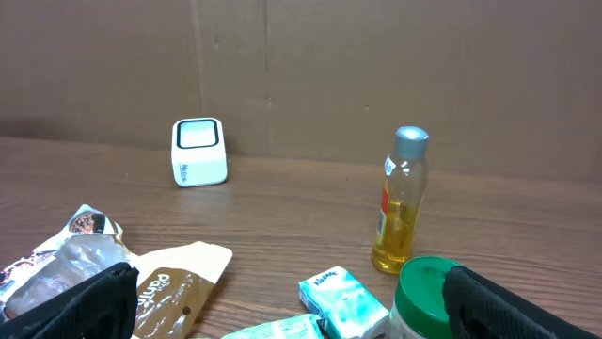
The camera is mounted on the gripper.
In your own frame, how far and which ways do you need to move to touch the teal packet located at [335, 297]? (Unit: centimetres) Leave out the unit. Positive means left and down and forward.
[-3.3, 15.5, 13.6]
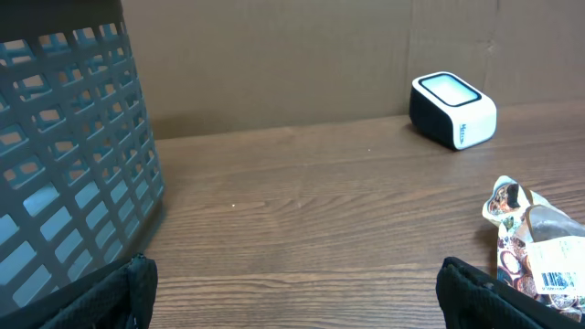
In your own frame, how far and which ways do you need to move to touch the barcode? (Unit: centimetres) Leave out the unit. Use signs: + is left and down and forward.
[-20.2, 10.6, 9.3]
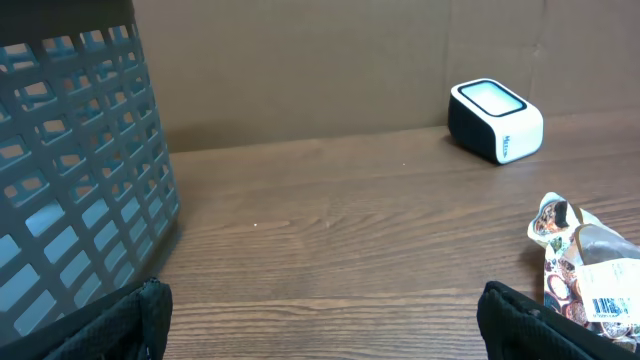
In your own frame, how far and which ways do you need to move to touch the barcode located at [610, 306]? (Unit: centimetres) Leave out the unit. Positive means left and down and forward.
[-20.3, 10.6, 9.4]
